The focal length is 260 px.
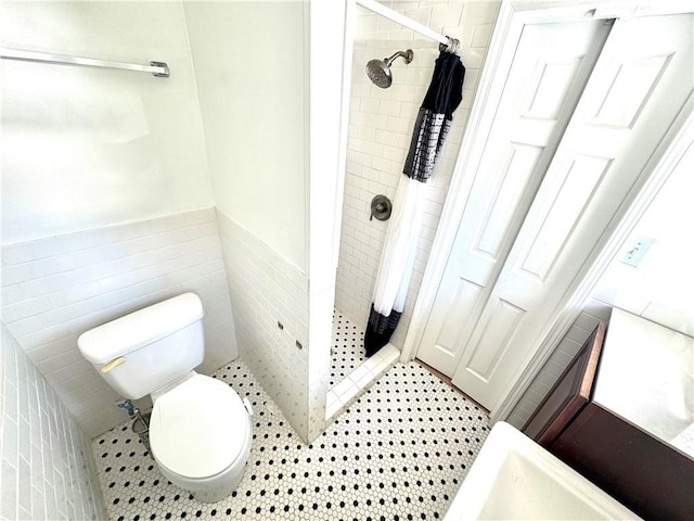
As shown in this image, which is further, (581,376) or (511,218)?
(511,218)

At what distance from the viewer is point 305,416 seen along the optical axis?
51.8 inches

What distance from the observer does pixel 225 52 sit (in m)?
0.85

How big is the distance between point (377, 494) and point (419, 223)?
52.9 inches

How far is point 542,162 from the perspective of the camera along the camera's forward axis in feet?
3.55

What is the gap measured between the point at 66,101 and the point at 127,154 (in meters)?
0.20

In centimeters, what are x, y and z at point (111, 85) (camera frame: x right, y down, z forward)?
(-81, -60, 91)

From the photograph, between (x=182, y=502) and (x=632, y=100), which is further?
(x=182, y=502)

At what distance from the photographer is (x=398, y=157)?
4.67 feet

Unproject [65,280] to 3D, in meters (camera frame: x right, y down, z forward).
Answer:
(-1.09, 0.08, 1.02)

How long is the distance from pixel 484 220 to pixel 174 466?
1.65 m

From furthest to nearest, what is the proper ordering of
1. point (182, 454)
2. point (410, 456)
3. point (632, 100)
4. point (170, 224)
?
point (410, 456), point (170, 224), point (182, 454), point (632, 100)

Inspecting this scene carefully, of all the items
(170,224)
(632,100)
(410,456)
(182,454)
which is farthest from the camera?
(410,456)

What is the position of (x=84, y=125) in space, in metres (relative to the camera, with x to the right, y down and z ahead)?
(-0.90, -0.46, 0.90)

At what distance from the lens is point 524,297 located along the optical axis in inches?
50.3

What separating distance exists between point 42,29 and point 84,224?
597mm

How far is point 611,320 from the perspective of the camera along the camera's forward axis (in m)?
1.01

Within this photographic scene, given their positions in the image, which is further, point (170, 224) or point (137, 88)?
point (170, 224)

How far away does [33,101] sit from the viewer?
2.64 ft

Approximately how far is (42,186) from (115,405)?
3.63ft

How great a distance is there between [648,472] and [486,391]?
35.9 inches

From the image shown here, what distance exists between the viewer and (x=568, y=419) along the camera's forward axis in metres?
0.83

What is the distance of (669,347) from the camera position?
0.92m
